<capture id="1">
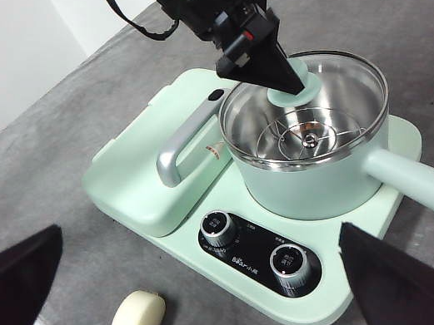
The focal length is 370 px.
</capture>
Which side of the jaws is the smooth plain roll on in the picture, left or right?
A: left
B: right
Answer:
A: left
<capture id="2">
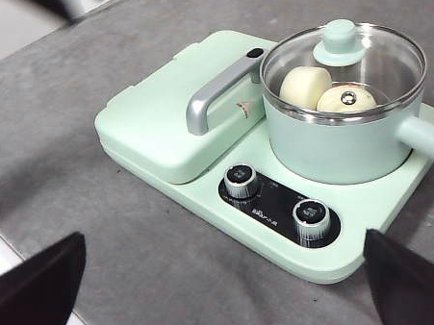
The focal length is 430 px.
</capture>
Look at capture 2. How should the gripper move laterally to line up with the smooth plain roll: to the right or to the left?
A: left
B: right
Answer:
B: right
